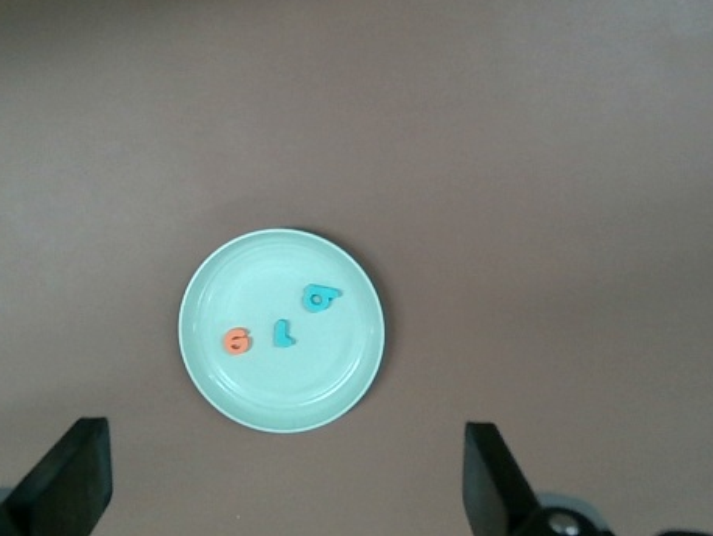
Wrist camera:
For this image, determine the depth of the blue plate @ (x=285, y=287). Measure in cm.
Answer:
59.5 centimetres, roughly.
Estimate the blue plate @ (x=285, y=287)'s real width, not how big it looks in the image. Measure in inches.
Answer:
I'd estimate 7.8 inches.
